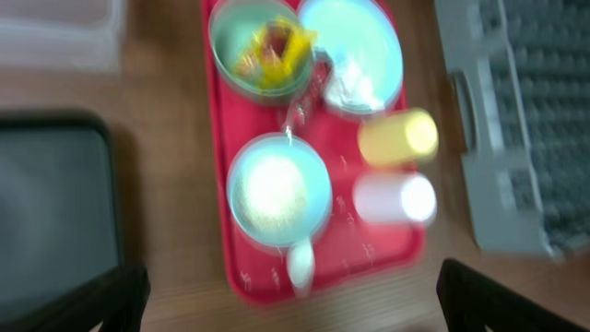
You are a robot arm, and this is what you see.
In 3D, how far are the fingertips from the red serving tray seen at column 359, row 248? Answer in a sentence.
Answer: Right now, the red serving tray seen at column 359, row 248 is 13.3 inches from the gripper tips.
